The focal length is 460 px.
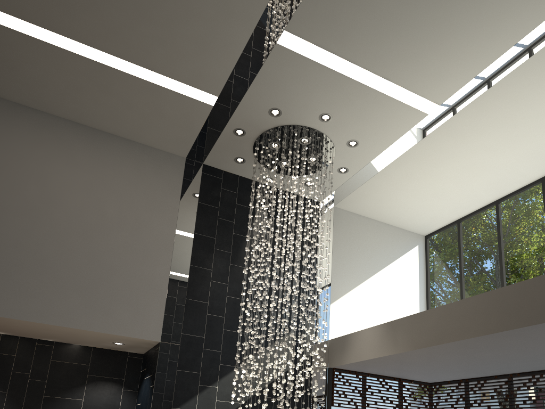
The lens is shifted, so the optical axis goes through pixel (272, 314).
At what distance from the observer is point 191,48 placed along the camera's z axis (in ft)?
18.0

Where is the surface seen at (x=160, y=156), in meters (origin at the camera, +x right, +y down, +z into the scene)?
(-1.82, -2.56, 7.45)

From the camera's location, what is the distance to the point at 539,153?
22.6 ft

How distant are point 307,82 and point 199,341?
12.8 ft

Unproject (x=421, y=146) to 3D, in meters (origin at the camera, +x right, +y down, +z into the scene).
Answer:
(2.26, -2.54, 6.94)

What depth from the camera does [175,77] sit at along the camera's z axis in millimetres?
5951

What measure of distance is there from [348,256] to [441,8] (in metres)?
4.47

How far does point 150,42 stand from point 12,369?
504 cm

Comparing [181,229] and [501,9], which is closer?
[501,9]

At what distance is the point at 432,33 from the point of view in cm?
506

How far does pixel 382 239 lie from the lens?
363 inches

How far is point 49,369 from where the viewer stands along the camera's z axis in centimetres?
724

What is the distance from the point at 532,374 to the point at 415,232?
12.7 ft

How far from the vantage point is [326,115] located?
21.4 feet

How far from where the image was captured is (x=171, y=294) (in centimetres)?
703

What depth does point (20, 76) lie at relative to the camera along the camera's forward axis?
614 cm

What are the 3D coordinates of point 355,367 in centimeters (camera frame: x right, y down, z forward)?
(139, 88, 772)

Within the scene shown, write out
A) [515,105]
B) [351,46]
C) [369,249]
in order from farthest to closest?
1. [369,249]
2. [515,105]
3. [351,46]

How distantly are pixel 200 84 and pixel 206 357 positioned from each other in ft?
12.5

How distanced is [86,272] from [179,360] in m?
1.82

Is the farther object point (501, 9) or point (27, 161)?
point (27, 161)

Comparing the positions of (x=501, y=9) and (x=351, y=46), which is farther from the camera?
(x=351, y=46)

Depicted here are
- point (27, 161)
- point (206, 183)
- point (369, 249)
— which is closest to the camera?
point (27, 161)
